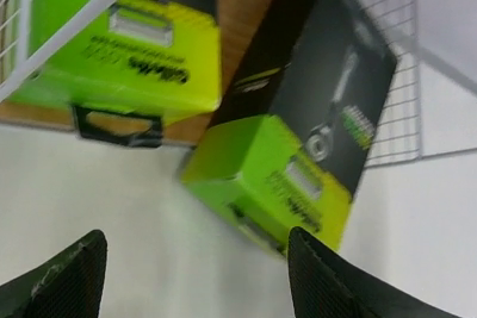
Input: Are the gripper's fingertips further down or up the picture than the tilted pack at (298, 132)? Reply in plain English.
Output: In the picture, the gripper's fingertips appear further down.
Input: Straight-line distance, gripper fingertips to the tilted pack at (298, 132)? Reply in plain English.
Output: Distance is 0.154 m.
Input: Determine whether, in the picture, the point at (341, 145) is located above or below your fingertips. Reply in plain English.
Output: In the picture, the point at (341, 145) is above the fingertips.
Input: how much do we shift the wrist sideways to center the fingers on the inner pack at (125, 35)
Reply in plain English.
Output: I'd say 0.031 m to the left.
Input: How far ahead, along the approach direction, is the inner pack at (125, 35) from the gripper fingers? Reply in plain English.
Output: The inner pack at (125, 35): 0.107 m.
